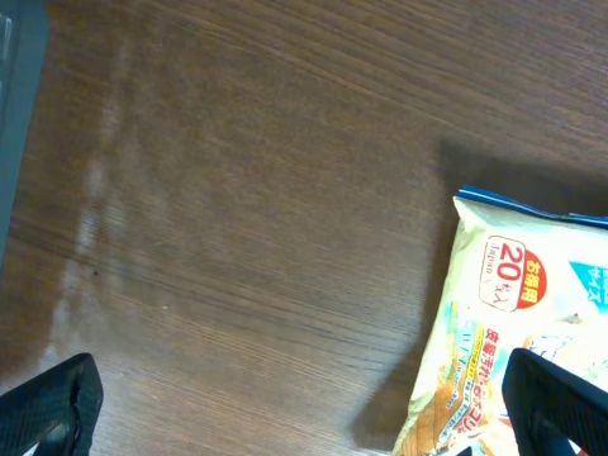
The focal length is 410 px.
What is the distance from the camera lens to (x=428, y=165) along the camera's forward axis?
249 mm

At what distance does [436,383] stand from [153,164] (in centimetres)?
22.6

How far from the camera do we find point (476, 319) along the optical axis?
230 millimetres

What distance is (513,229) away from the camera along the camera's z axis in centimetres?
22.0

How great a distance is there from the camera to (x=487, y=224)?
0.735 feet

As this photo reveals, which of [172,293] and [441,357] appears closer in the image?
[441,357]

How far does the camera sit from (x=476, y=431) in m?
0.23

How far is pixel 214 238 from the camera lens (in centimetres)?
26.7

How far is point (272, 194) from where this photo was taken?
25.9cm

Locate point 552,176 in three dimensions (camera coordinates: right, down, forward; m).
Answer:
(0.150, -0.031, 0.246)

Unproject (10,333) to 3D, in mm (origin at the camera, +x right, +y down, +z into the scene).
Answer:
(-209, 75, 291)

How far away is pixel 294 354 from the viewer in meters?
0.28

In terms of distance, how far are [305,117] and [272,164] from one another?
0.04m

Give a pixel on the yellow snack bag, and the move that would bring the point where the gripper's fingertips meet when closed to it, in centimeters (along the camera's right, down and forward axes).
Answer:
(545, 331), offset (12.8, 2.0, 12.0)

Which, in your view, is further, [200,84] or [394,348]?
[394,348]

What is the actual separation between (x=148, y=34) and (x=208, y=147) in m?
0.07

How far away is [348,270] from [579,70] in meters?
0.18

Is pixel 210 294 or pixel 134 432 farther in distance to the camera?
pixel 134 432
